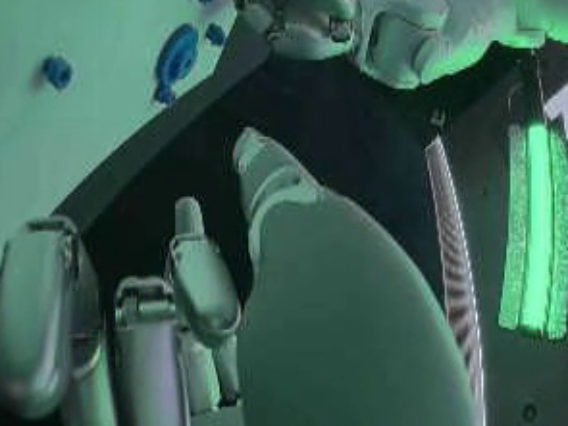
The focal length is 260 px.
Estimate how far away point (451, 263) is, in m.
1.472
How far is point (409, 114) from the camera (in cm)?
224.0
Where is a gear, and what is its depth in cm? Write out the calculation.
Pixel: (174, 54)
Edges: (156, 100), (192, 27)
Apparent size = √((192 - 156)² + (100 - 27)²) = 81 px
True size ≈ 7.8 cm
Depth = focal length · true size / apparent size = 260 · 7.8 / 81 = 25.0 cm
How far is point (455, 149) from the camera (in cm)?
190.9
